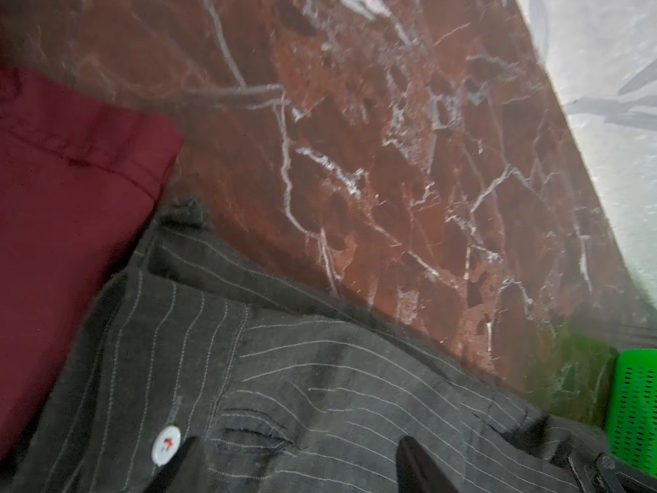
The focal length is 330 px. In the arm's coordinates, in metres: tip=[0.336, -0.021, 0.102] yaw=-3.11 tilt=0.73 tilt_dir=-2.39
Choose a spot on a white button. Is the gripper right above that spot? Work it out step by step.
White button: at (167, 442)
Spot straight below the gripper: (229, 398)
Gap right in the image ≈ -0.026 m
Gap up in the image ≈ -0.005 m
Image right, in the arm's axes = (cos(yaw), sin(yaw)) = (cos(-3.11), sin(-3.11)) = (-1.000, -0.032)
Image up, in the arm's axes = (-sin(yaw), cos(yaw)) = (0.032, -1.000)
Move = gap right × image right + gap up × image up = -0.026 × (-1.000, -0.032) + (-0.005) × (0.032, -1.000) = (0.026, 0.006) m
New position = tip + move = (0.336, -0.021) + (0.026, 0.006) = (0.362, -0.015) m
Distance to move = √(0.026² + 0.006²) = 0.027 m
Lined up (within 0.02 m)? 0.027 ≥ 0.02, so no
